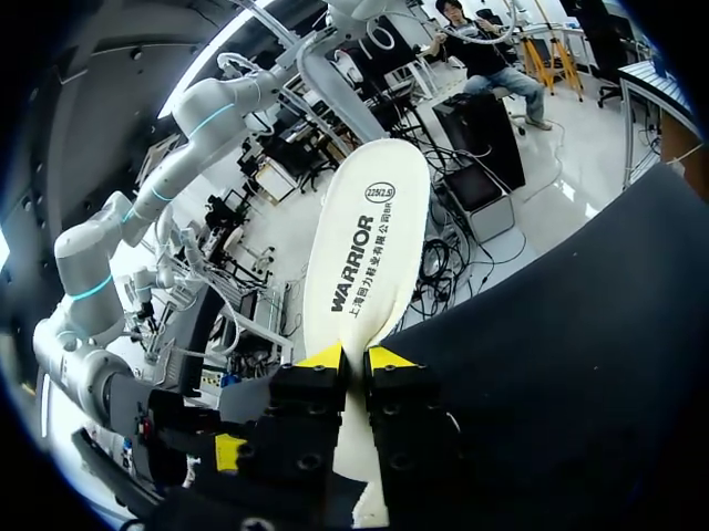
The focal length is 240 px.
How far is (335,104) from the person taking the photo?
676 mm

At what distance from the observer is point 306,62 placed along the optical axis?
56.5cm

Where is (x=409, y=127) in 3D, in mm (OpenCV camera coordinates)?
(587, -1484, 2274)

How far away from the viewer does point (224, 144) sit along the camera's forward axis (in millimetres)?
369

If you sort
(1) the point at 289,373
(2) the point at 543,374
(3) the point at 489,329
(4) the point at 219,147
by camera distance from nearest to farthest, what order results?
(1) the point at 289,373 < (2) the point at 543,374 < (3) the point at 489,329 < (4) the point at 219,147

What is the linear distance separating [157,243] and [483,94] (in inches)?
74.54

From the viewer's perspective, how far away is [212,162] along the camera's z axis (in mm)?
388

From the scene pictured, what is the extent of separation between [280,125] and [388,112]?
122.41 inches

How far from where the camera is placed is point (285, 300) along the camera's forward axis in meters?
2.019

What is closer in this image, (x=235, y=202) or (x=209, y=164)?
(x=209, y=164)

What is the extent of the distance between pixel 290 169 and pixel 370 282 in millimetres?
3553

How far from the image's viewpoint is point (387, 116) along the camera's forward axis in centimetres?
119.5

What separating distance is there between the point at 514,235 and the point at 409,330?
967 mm

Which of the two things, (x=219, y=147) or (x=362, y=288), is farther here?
(x=219, y=147)

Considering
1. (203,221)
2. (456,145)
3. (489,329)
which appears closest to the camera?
(489,329)

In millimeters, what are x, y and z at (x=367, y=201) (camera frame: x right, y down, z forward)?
(6, -35, 135)

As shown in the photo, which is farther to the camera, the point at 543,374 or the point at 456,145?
the point at 456,145

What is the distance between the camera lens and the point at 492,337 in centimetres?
22.4

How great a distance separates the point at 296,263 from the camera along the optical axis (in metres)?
2.300

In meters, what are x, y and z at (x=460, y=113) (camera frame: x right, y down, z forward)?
(0.510, -0.725, 0.906)

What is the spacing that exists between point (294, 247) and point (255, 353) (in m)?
1.278

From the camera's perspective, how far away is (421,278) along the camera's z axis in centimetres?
113.8

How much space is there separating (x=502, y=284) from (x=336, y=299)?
231 millimetres
